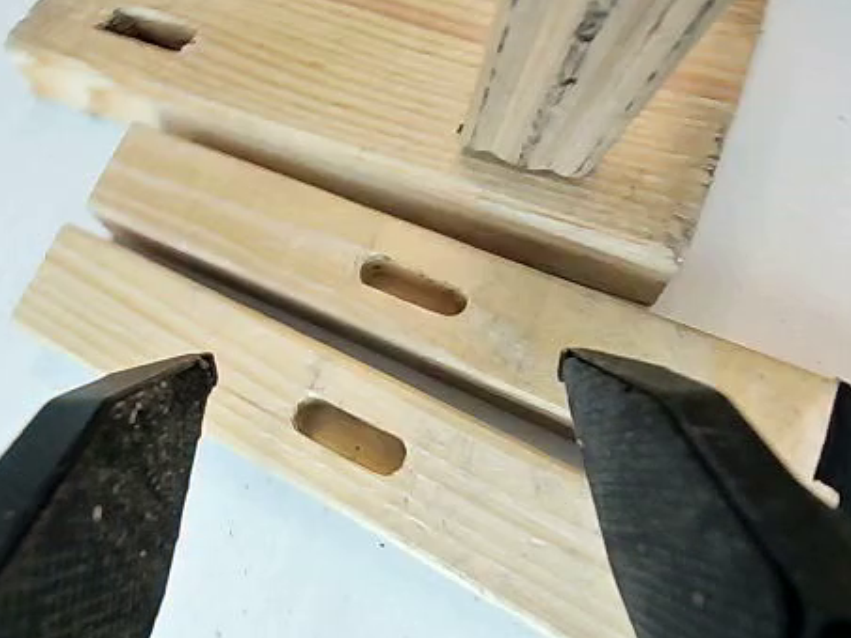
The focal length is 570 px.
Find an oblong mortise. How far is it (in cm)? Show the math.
Pixel: (319, 420)
Opposite edges: (296, 410), (402, 463)
Size in the image = sqrt((402 - 296)^2 + (463 - 410)^2) = 119 px
True size ≈ 3.1 cm
Depth = focal length * true size / size in the image = 570 * 3.1 / 119 = 14.8 cm
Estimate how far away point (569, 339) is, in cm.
13.6
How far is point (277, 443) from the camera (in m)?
0.145
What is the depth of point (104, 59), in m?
0.181
